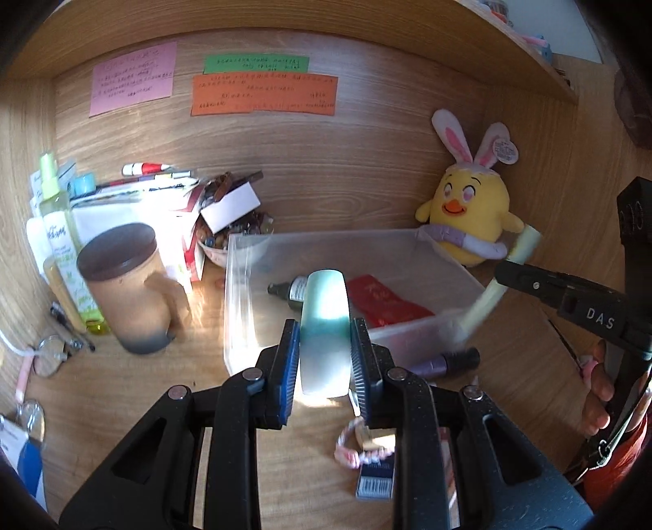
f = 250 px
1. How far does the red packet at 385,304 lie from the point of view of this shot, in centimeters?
Approx. 29.3 cm
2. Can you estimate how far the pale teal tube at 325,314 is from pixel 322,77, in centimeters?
Approx. 34.0 cm
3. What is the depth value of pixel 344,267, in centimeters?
Approx. 33.1 cm
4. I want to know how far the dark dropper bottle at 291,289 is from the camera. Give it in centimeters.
Approx. 26.0 cm
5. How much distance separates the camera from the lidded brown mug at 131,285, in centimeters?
Approx. 15.9 cm
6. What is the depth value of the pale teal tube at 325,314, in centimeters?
Approx. 11.7 cm
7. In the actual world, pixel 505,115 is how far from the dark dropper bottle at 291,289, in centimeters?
Approx. 48.9 cm
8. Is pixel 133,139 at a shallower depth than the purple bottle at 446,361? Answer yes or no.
No
